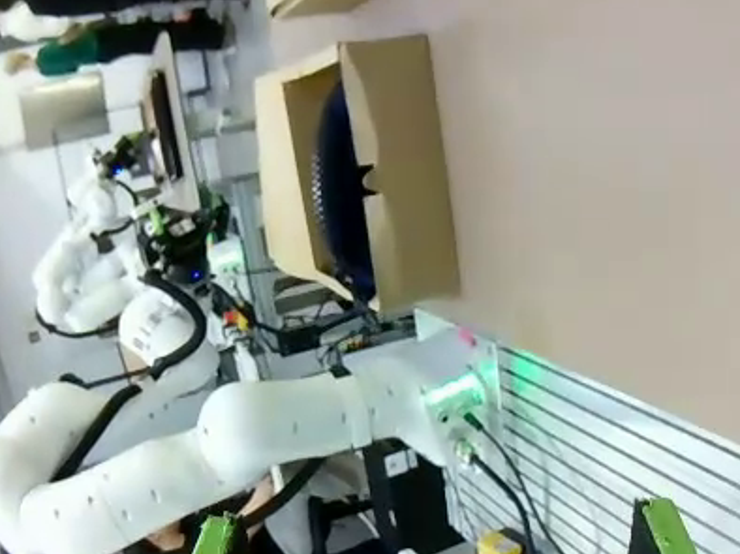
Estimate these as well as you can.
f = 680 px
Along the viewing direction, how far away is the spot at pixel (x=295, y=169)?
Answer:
Around 75.4 cm.
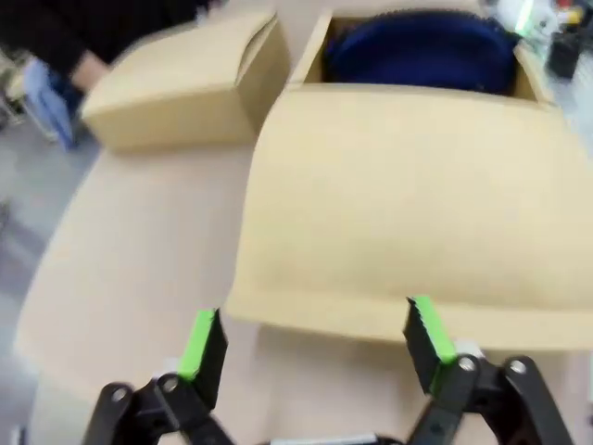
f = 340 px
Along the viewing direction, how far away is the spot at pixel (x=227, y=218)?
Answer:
Around 32.6 cm.
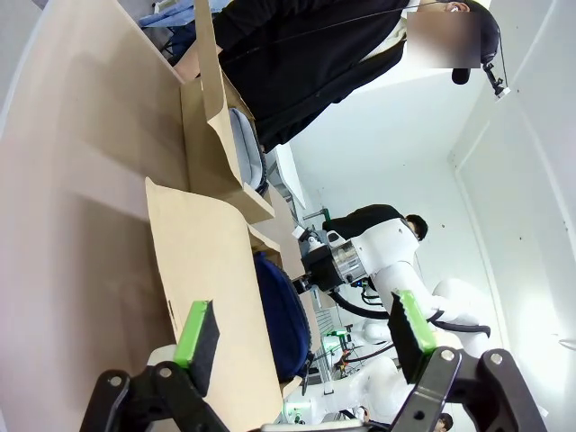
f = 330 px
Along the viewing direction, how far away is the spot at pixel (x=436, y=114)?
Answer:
Around 318.5 cm.
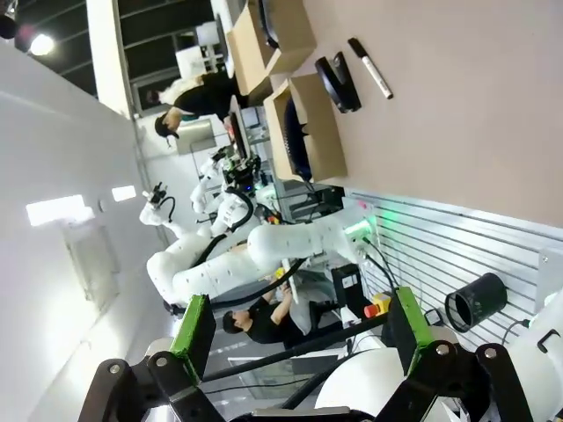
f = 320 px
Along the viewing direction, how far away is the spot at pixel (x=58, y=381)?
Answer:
Around 170.0 cm.
